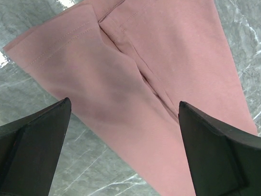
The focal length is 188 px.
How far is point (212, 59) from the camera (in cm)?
27.7
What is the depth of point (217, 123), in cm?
9.9
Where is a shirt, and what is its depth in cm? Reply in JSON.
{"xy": [137, 66], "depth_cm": 23.8}
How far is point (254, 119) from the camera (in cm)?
39.0
